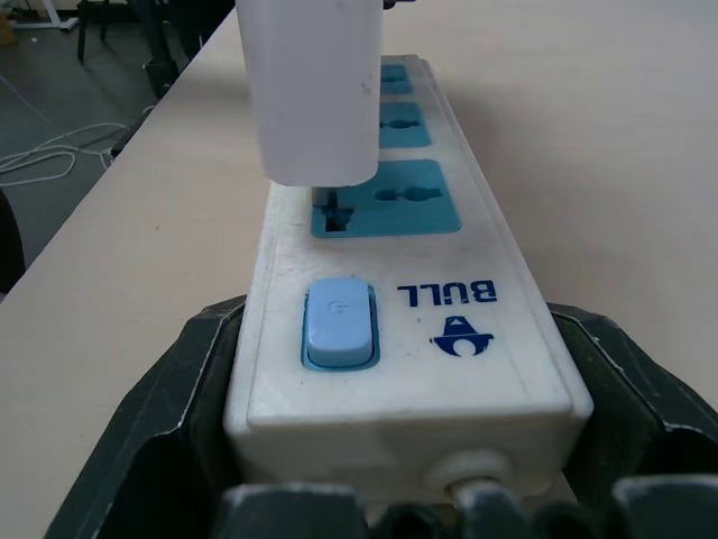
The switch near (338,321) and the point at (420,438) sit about 2 cm from each other.
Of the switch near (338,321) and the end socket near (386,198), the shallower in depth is the switch.
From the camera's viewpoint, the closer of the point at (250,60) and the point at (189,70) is the point at (250,60).
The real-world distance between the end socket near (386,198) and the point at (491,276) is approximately 4 cm.
